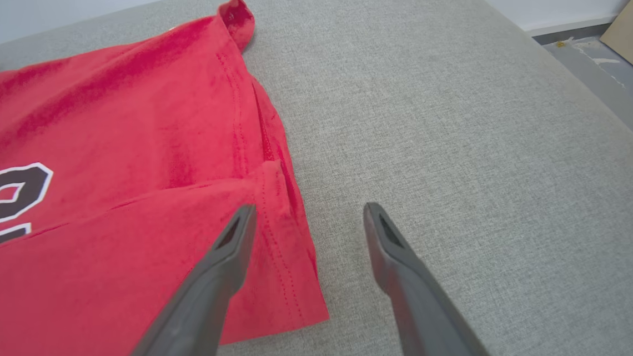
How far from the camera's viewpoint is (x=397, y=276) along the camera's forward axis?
0.245 ft

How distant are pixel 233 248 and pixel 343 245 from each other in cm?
7.4

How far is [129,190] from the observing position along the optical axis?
168 millimetres

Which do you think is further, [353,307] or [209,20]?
[209,20]

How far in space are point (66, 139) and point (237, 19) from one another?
0.532 ft

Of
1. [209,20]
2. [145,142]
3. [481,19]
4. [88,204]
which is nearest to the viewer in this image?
[88,204]

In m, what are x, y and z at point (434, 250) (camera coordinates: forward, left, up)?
(0.144, -0.064, -0.039)

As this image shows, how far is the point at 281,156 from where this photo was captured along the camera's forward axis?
0.569 feet

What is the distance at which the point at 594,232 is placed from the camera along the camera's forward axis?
14.6 centimetres

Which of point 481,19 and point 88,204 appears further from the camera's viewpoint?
point 481,19

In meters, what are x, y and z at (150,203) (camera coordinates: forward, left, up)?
(0.150, 0.092, -0.014)

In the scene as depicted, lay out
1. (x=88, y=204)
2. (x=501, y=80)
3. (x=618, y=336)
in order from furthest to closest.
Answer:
(x=501, y=80)
(x=88, y=204)
(x=618, y=336)

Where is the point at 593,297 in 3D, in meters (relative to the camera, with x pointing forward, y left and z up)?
(0.130, -0.145, -0.062)

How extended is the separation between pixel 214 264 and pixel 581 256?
18.7cm

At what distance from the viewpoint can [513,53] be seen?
0.239m

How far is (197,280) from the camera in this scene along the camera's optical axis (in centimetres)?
7.3

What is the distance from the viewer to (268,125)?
0.190m

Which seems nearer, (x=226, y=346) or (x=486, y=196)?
(x=226, y=346)

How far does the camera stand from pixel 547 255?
140 mm

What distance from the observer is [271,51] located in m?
0.238

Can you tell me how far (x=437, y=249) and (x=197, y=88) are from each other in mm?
200

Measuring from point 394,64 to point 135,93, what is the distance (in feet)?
0.663

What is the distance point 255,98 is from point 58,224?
14.1cm
